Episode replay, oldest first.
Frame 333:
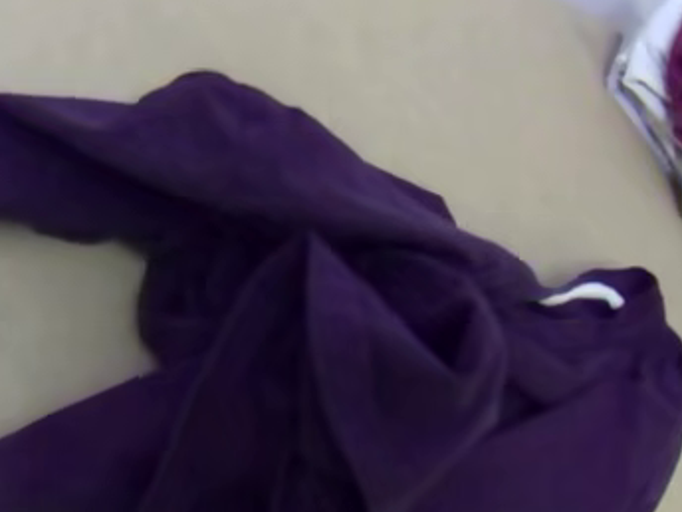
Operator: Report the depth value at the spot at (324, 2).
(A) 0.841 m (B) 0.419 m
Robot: B
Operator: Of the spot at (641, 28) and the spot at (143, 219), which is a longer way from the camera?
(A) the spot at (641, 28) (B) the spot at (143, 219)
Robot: A
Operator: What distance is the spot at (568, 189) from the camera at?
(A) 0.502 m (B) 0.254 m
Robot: A
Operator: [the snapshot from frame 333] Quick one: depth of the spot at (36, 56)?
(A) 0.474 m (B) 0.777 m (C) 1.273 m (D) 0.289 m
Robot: D
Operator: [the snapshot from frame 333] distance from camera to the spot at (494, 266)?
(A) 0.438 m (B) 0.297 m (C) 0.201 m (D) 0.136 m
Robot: B
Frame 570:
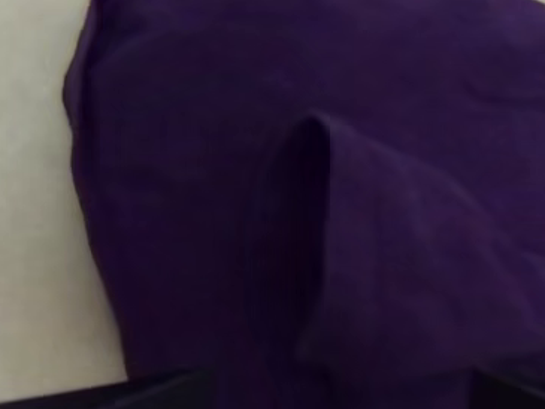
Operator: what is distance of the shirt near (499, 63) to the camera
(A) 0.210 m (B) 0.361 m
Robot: A
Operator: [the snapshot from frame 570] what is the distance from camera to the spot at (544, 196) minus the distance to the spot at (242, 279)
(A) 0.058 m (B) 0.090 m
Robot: A
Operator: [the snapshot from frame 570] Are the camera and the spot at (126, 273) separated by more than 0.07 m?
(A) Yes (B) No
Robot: A
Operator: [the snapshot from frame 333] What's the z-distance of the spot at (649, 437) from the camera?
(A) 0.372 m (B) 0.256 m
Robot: A
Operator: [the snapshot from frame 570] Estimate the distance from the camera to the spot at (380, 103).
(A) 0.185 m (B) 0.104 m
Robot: A
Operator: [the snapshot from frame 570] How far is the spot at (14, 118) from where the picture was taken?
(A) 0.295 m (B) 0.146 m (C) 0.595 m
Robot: B
